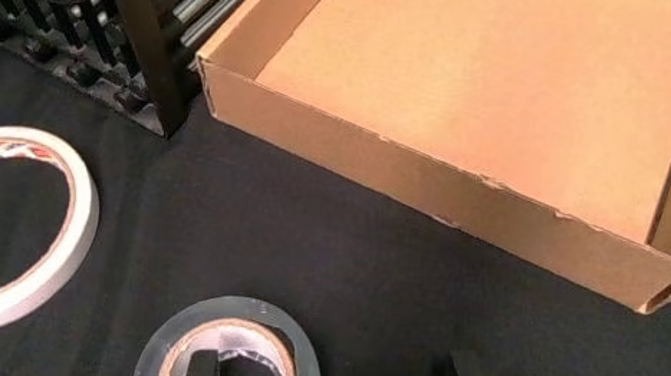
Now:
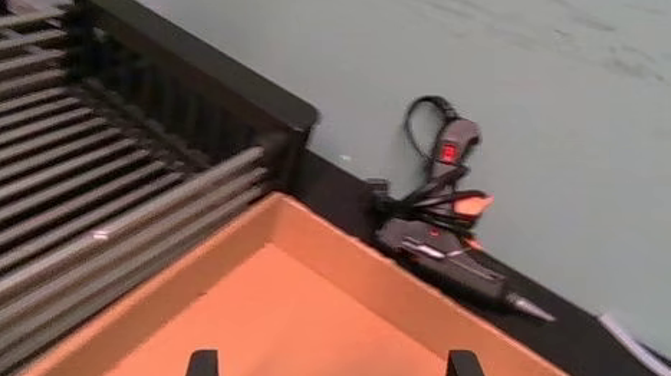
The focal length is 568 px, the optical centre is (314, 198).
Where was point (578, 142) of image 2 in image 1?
out of view
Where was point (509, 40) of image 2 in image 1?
out of view
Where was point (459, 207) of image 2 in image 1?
out of view
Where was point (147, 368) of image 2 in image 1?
[321, 31]
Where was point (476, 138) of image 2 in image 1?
out of view
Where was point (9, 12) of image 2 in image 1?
out of view
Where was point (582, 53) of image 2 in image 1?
out of view
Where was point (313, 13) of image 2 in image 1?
out of view
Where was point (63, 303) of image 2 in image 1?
out of view
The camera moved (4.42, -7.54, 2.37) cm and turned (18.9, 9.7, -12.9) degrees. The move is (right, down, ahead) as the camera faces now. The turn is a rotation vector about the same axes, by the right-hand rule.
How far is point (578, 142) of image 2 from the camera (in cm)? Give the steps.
In image 1: out of view, so can't triangulate
Depth ≈ 34.7 cm
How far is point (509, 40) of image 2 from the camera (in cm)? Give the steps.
In image 1: out of view, so can't triangulate
Depth ≈ 34.7 cm
